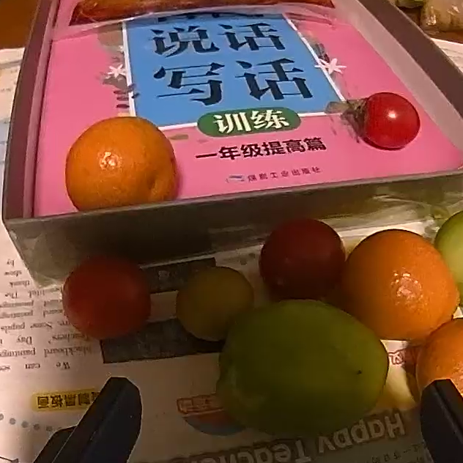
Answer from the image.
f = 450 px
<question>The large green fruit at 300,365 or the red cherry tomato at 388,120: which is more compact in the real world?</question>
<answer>red cherry tomato</answer>
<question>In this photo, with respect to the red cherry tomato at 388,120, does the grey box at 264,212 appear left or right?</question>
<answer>left</answer>
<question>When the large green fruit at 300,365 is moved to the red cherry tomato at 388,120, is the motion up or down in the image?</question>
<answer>up</answer>
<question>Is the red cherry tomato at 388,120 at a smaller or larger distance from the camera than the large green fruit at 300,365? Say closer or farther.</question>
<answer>farther</answer>
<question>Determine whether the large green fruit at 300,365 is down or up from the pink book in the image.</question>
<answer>down</answer>
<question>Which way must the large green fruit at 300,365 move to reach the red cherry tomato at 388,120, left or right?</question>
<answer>right</answer>
